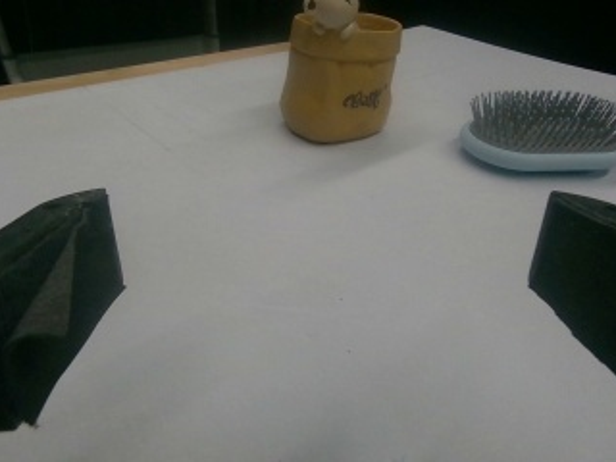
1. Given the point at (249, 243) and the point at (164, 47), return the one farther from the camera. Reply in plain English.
When the point at (249, 243) and the point at (164, 47) are compared by camera distance, the farther is the point at (164, 47).
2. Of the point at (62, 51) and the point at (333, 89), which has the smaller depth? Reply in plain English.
Of the point at (62, 51) and the point at (333, 89), nearest the camera position is the point at (333, 89).
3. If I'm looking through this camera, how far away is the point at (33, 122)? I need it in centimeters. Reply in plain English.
Relative to the camera, the point at (33, 122) sits at a depth of 31.1 centimeters.
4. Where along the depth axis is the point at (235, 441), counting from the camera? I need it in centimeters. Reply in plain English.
The distance between the camera and the point at (235, 441) comes out to 13.3 centimeters.
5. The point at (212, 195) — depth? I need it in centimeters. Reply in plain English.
From the viewpoint of this photo, the point at (212, 195) is 24.7 centimeters away.
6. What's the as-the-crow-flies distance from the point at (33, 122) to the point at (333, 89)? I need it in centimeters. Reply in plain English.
A string stretched from the point at (33, 122) to the point at (333, 89) would measure 22.8 centimeters.
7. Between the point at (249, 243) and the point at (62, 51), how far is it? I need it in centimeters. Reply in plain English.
The distance separating the point at (62, 51) and the point at (249, 243) is roughly 162.7 centimeters.
